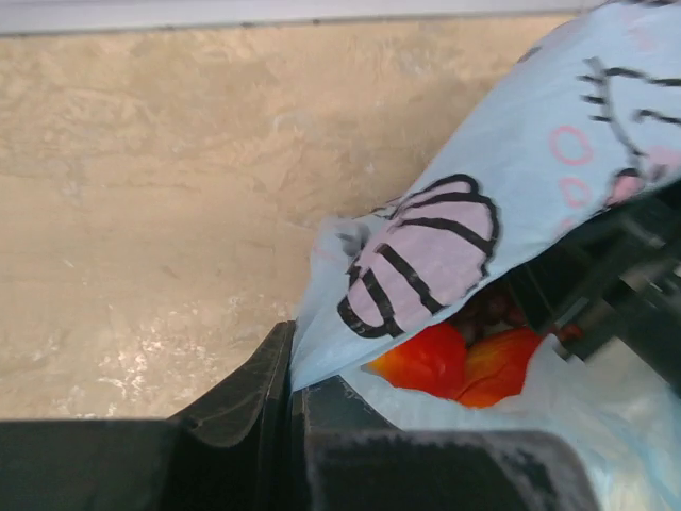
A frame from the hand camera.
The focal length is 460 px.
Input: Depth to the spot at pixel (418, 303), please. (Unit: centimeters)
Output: Depth: 11.8 cm.
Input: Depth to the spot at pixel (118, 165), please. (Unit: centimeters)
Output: Depth: 33.7 cm.
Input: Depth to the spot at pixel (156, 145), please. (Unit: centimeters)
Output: Depth: 34.2 cm.
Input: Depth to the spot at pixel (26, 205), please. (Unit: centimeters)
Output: Depth: 32.3 cm.
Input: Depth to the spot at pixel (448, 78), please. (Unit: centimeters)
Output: Depth: 38.8 cm.
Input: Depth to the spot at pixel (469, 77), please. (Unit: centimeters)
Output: Depth: 39.1 cm.
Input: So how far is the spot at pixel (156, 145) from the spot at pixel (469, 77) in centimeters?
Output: I'd say 26.2 cm.
